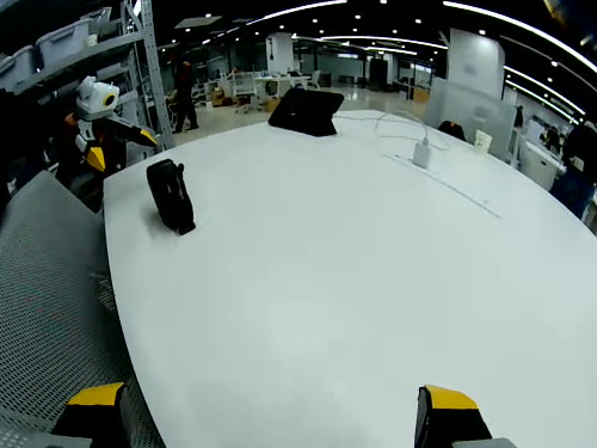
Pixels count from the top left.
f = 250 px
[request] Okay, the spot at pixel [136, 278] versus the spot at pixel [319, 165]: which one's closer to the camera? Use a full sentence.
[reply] For the spot at pixel [136, 278] versus the spot at pixel [319, 165], closer to the camera is the spot at pixel [136, 278].
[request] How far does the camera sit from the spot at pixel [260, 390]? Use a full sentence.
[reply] The scene depth at the spot at pixel [260, 390] is 6.2 in.
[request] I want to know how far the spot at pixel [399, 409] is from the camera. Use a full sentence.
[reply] Looking through the camera, the spot at pixel [399, 409] is about 5.6 in away.
